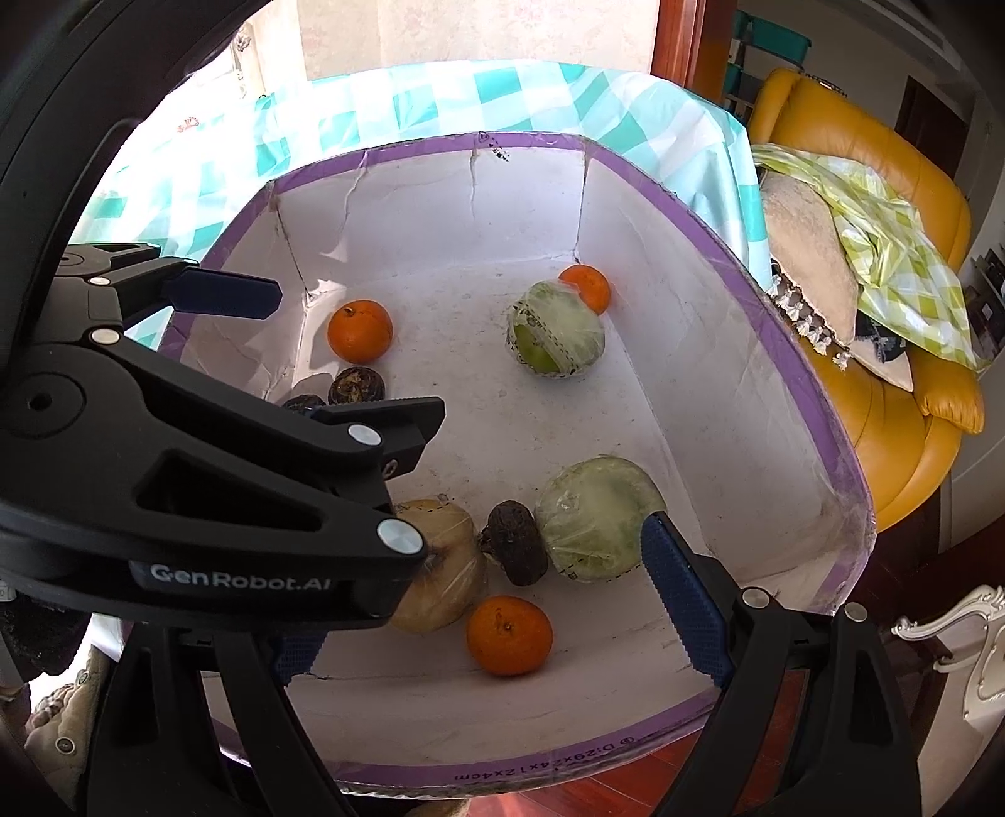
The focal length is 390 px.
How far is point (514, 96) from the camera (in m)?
0.358
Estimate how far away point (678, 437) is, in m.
0.211
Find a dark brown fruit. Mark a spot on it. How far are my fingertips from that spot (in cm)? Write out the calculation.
Where the fingertips would meet: pixel (508, 523), depth ≈ 12.9 cm
Dark brown fruit: pixel (510, 537), depth ≈ 16.2 cm
Ahead = object depth - fingertip depth = 16.2 - 12.9 = 3.3 cm
Right of the fingertips ≈ 0.1 cm
Down from the fingertips ≈ 1.6 cm
Straight-line distance = √(ahead² + right² + down²) = √(3.3² + 0.1² + 1.6²) = 3.7 cm
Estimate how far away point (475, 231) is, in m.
0.287
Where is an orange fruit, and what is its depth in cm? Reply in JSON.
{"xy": [507, 628], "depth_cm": 14.2}
